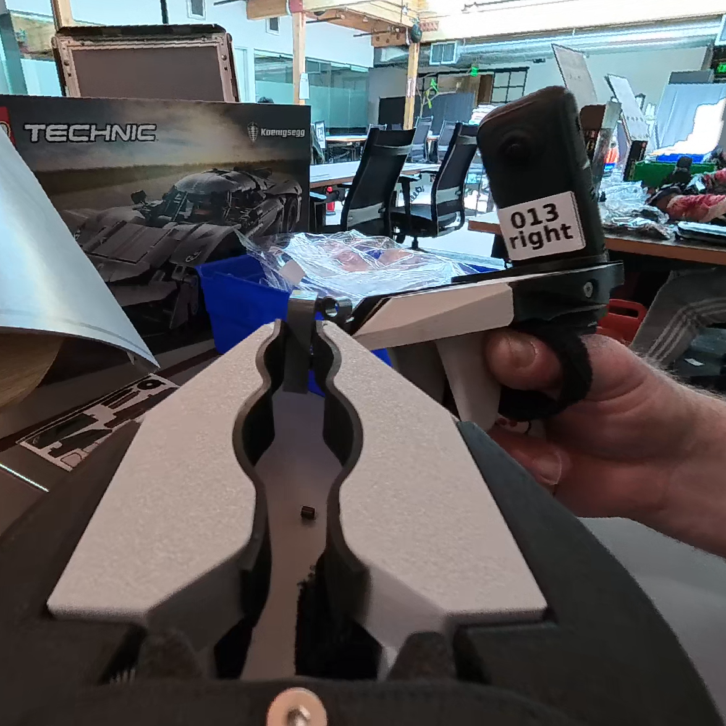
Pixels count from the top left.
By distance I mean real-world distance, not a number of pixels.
Query: So how far is the spot at pixel column 137, row 600 from the spot at pixel column 489, row 504?
Result: About 5 cm.
Query: Say which is nearer to the lens: the spot at pixel column 343, row 652 or the spot at pixel column 364, row 155.
Result: The spot at pixel column 343, row 652.
Query: Need the farther of the spot at pixel column 137, row 600 and the spot at pixel column 708, row 483 from the camera.
Result: The spot at pixel column 708, row 483.
Query: Work out which of the spot at pixel column 489, row 504 and the spot at pixel column 204, row 228 is closer to the camera.
Result: The spot at pixel column 489, row 504.
Query: Depth reading at the spot at pixel column 557, row 603?
Result: About 7 cm.
Query: Measure how far the spot at pixel column 204, row 228 and the spot at pixel column 557, row 603 are from each other.
Result: About 55 cm.
